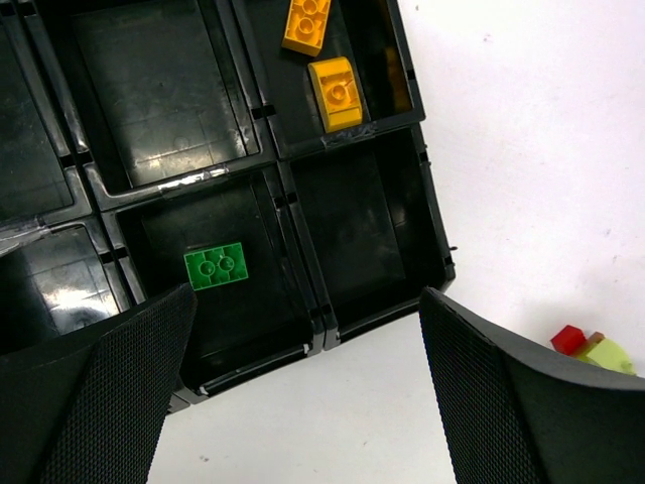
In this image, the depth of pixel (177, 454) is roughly 14 in.
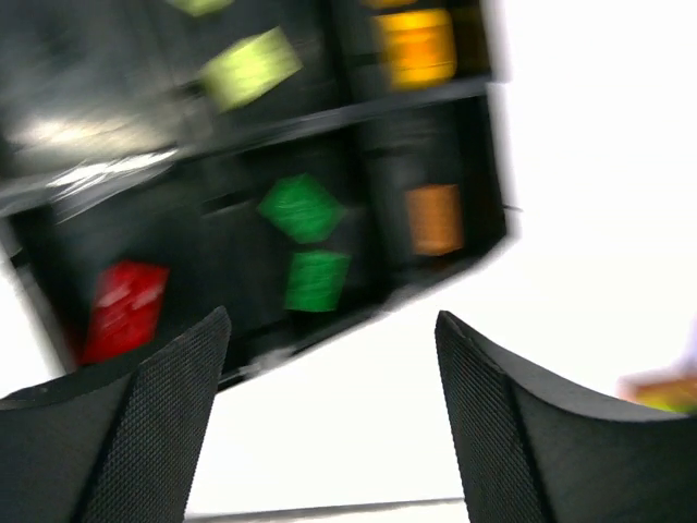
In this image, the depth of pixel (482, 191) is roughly 15 in.
